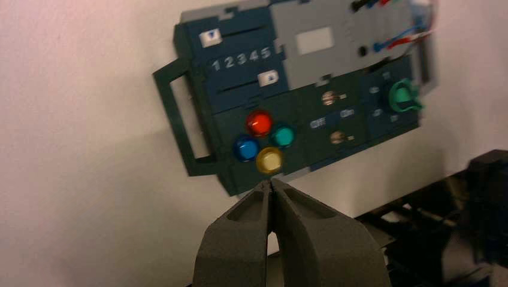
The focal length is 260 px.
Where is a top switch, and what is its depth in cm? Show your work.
Pixel: (210, 37)
Endpoints: (201, 40), (220, 35)
Size in pixels = sqrt((220 - 201)^2 + (40 - 35)^2) = 20 px
Real size: about 2.3 cm
Depth = focal length * real size / size in pixels = 260 * 2.3 / 20 = 29.9 cm
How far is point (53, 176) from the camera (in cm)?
31.8
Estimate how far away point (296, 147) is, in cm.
33.9
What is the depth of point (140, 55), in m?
0.320
